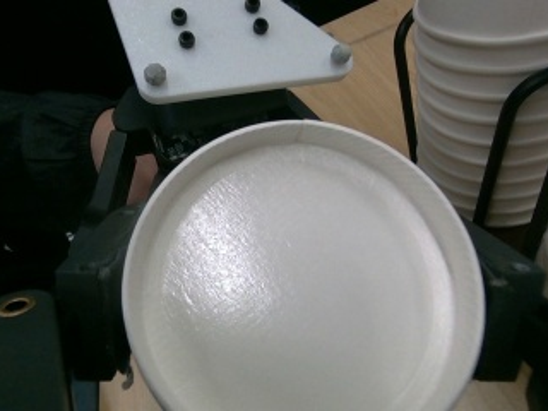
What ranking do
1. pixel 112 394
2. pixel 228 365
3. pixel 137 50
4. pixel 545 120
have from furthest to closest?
pixel 112 394 → pixel 545 120 → pixel 137 50 → pixel 228 365

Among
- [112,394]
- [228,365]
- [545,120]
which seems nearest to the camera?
[228,365]

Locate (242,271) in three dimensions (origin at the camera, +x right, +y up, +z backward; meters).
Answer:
(-0.007, -0.014, -0.077)

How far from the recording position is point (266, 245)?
0.079 metres

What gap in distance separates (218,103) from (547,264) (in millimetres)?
173

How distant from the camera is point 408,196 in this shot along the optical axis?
0.084 meters

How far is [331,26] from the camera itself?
19.57 inches

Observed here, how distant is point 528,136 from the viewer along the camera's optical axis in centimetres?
18.8

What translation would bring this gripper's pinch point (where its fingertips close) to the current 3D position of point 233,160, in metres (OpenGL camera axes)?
(-0.010, 0.017, 0.029)

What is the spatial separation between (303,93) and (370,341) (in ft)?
1.224

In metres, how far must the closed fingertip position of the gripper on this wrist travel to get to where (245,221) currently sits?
0.033

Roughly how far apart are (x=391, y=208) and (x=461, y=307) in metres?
0.024

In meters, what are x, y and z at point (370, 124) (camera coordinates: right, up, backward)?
(0.091, 0.077, -0.358)

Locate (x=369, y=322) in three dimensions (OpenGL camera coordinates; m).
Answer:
(0.019, -0.024, -0.076)

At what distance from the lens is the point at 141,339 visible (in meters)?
0.068

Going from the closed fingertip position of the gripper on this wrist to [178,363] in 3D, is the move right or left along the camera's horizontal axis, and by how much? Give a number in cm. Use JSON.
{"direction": "left", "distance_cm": 1.9}

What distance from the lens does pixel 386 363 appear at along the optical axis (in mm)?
74

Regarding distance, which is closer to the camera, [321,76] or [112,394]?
[321,76]

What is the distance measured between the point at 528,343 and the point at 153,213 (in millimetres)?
77

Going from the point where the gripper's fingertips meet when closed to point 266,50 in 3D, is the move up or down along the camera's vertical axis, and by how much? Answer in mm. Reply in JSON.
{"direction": "up", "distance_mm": 50}

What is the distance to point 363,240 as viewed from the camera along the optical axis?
82 millimetres

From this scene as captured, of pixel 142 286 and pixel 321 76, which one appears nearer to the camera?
pixel 142 286

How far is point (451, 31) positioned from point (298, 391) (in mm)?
169

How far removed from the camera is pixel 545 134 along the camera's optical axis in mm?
188

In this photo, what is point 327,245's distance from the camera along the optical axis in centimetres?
8.1

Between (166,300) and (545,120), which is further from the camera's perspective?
(545,120)

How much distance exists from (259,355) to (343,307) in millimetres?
19
